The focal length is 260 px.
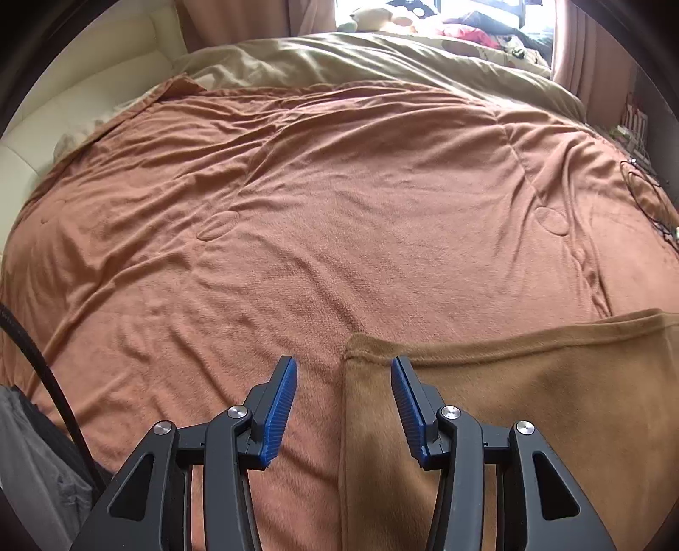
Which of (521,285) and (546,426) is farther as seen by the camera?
(521,285)

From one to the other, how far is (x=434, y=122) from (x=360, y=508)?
0.445 m

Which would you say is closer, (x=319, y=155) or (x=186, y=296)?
(x=186, y=296)

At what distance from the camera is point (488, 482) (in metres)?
0.101

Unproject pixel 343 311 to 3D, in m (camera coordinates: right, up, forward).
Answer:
(0.002, -0.012, 0.183)

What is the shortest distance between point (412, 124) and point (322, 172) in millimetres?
159

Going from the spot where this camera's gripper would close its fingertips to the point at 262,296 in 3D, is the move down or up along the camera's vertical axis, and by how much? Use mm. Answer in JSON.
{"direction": "up", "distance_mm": 33}

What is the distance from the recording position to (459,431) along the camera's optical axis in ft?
0.215

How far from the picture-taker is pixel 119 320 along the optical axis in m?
0.193

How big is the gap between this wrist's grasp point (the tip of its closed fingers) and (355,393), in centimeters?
2.6

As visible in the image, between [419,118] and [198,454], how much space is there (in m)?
0.431

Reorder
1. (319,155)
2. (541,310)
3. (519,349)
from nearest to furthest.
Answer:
(519,349) < (541,310) < (319,155)

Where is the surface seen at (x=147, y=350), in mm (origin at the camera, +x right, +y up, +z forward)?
(-163, -47, 174)

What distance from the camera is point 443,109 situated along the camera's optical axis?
319mm

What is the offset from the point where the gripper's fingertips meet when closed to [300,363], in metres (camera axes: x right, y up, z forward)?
(-0.025, -0.010, 0.032)

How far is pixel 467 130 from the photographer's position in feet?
1.020

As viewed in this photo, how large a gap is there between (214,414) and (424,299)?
0.166 metres

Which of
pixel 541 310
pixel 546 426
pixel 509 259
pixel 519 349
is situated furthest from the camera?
pixel 509 259

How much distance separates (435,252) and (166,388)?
242 millimetres

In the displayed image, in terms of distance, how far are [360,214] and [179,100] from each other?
0.538 meters

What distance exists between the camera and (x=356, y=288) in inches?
7.65

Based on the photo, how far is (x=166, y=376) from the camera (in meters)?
0.161

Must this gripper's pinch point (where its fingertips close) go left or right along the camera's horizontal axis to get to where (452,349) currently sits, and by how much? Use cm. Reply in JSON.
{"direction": "right", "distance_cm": 7.1}

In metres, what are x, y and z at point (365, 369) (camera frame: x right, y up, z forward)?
(0.015, -0.045, 0.151)

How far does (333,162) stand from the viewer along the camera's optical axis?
30.2 cm

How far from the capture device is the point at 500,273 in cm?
19.2

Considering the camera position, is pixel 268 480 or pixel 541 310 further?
pixel 541 310
